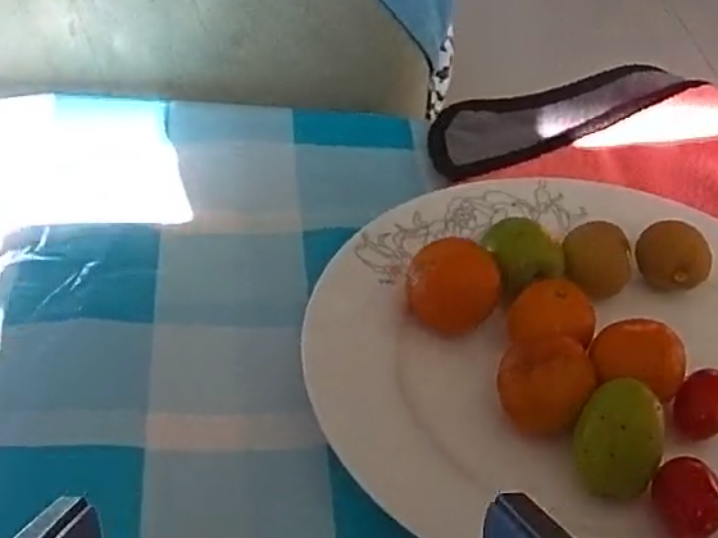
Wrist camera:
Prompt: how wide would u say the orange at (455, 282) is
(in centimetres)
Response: 3.2 centimetres

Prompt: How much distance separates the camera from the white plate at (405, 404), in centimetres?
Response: 30.0 centimetres

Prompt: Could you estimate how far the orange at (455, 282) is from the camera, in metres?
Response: 0.320 metres

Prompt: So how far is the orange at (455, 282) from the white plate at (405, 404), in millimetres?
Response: 47 millimetres

